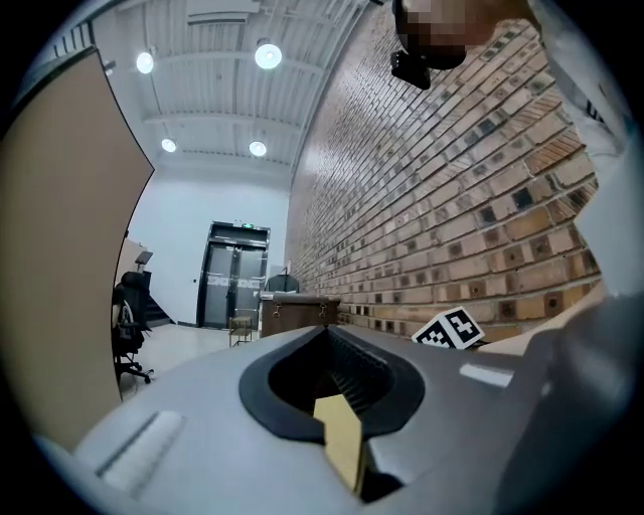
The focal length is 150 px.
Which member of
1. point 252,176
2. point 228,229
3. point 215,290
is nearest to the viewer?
point 215,290

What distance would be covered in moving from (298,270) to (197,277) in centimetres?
326.8

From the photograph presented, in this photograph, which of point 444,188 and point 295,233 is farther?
point 295,233

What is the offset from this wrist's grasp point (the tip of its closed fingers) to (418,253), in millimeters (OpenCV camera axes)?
(328, -60, 376)

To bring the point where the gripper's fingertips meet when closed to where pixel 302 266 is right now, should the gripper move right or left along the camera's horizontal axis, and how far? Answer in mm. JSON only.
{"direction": "left", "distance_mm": 302}

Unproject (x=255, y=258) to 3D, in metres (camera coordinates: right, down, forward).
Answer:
(-2.021, 0.068, 4.286)

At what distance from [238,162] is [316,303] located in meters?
6.086

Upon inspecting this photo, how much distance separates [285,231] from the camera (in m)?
4.744

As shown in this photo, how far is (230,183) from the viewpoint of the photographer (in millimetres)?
4353

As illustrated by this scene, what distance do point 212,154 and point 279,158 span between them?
2535 millimetres

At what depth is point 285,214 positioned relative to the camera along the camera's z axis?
4867mm

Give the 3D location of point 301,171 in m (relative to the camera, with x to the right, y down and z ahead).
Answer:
(-0.521, -2.030, 3.355)

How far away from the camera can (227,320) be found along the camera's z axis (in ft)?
11.830

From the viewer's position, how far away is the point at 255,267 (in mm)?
4226

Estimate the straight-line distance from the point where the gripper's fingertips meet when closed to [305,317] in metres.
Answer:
0.645

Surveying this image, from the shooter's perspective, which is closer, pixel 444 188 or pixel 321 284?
pixel 444 188

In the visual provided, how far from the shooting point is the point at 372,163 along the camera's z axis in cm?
76.7

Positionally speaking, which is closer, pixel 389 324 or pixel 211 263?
pixel 389 324

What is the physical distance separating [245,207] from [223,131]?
8.648 ft

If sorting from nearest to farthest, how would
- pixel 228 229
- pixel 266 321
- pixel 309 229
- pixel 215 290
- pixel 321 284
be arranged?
pixel 266 321, pixel 321 284, pixel 309 229, pixel 215 290, pixel 228 229

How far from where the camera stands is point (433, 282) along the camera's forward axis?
0.419 m

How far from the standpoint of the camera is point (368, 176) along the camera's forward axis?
803 mm

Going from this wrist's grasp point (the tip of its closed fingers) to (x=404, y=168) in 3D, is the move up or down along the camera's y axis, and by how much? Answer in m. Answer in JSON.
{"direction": "up", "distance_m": 0.430}

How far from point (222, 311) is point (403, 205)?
4683mm

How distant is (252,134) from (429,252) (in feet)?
18.765

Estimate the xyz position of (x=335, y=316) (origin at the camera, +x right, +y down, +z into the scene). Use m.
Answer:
(0.066, 0.319, 0.763)

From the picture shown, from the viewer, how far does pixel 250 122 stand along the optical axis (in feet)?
10.996
